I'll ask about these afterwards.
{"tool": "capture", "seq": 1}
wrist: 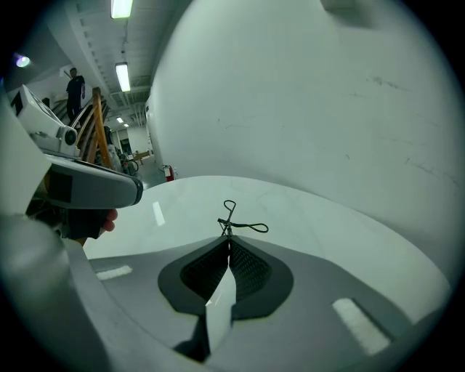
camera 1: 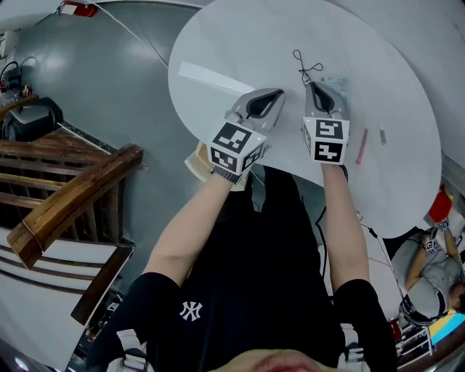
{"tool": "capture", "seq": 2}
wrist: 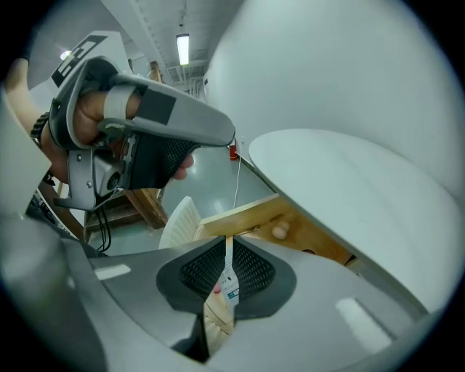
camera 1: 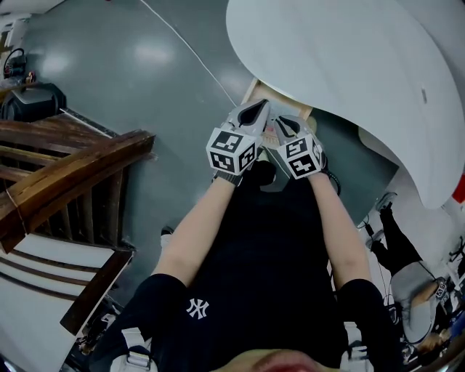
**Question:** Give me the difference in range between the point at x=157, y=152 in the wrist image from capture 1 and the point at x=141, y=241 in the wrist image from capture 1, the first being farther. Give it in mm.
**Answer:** By about 2221 mm.

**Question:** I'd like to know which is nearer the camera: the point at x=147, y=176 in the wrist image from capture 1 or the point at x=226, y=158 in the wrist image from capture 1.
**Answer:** Pretty sure it's the point at x=226, y=158 in the wrist image from capture 1.

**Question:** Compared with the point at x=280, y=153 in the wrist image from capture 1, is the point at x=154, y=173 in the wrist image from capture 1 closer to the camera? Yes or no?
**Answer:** No

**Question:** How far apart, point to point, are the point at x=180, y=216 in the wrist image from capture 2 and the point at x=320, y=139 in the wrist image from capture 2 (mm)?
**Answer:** I get 393 mm.

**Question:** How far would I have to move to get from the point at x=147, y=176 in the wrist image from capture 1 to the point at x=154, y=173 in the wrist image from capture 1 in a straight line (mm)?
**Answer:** Straight line: 191 mm.

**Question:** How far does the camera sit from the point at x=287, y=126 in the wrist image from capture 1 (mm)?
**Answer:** Depth: 268 mm.

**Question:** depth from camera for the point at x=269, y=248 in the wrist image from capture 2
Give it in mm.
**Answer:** Estimated at 77 mm.

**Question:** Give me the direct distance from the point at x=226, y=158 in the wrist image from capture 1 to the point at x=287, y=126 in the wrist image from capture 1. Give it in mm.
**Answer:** The distance is about 315 mm.

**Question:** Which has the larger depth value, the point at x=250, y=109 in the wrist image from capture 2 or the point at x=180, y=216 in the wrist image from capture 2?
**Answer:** The point at x=250, y=109 in the wrist image from capture 2 is farther.

